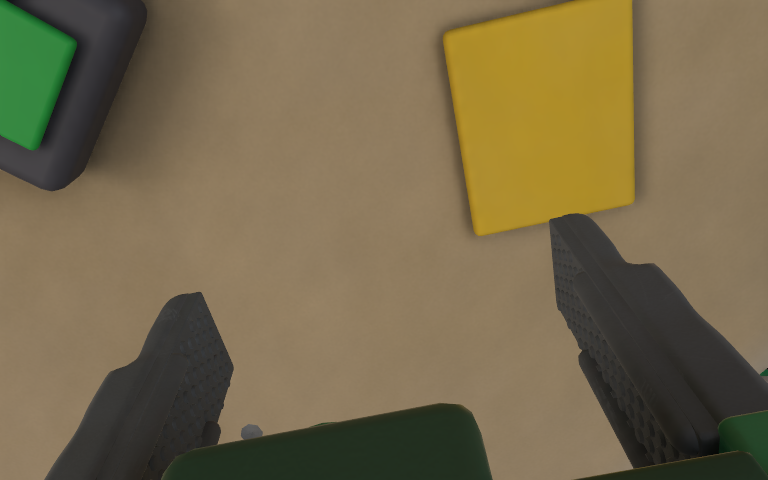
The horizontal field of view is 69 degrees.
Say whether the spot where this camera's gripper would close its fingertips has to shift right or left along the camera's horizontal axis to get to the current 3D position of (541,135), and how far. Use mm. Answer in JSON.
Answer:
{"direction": "right", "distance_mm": 72}

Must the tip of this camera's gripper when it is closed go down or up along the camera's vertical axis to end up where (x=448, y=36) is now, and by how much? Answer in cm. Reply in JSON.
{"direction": "up", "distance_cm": 10.1}

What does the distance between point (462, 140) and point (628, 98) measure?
2.97 inches

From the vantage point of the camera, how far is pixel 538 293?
305 millimetres

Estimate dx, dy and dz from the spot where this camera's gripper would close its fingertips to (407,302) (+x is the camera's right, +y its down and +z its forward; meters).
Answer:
(0.013, 0.018, 0.147)

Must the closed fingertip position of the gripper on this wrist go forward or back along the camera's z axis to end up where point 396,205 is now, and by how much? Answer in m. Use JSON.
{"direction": "forward", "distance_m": 0.121}

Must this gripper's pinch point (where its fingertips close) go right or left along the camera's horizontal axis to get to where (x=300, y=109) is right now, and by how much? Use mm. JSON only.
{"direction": "left", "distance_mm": 37}

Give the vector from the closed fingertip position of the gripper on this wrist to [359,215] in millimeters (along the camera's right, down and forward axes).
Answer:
(-12, -28, 122)

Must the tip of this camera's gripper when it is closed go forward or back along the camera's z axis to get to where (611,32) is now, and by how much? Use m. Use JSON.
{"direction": "forward", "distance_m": 0.080}

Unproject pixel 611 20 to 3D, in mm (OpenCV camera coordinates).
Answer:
(95, -92, 236)

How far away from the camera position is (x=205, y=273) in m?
0.29

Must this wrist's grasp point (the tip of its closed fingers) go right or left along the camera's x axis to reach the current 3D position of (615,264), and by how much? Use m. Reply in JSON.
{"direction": "right", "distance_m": 0.051}

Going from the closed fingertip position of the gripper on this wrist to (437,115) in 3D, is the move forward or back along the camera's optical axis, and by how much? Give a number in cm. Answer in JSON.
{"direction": "forward", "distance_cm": 10.1}

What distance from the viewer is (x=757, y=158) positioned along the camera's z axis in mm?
274

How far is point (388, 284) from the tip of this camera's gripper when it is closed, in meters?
0.14

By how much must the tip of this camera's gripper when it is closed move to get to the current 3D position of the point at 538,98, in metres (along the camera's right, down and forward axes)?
(0.069, -0.079, 0.092)

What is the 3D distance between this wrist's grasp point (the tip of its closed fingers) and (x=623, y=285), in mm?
66

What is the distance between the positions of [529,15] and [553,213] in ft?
0.31

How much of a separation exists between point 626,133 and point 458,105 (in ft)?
0.26

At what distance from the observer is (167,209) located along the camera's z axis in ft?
0.90
